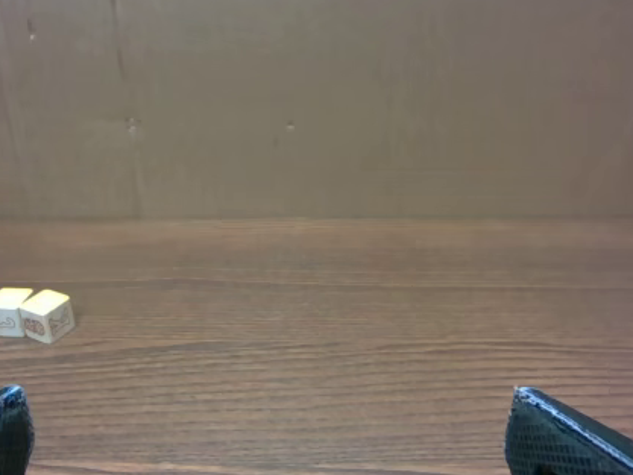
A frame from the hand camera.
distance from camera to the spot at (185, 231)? It's about 588 millimeters away.
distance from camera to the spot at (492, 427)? It's about 335 millimeters away.
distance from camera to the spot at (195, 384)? It's about 354 millimeters away.
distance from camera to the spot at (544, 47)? It's about 558 millimeters away.
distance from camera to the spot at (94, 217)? It's about 614 millimeters away.
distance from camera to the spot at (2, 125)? It's about 553 millimeters away.
